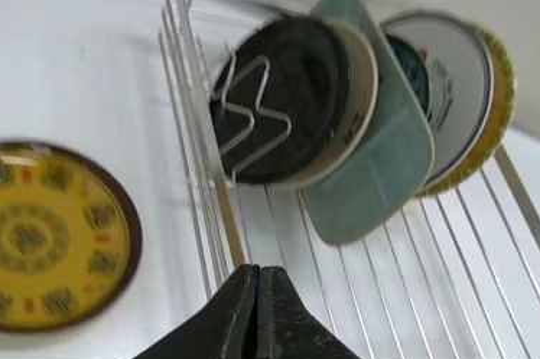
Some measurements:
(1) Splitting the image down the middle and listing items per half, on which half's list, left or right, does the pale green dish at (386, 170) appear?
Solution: right
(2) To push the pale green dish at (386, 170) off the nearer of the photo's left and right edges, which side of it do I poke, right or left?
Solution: left
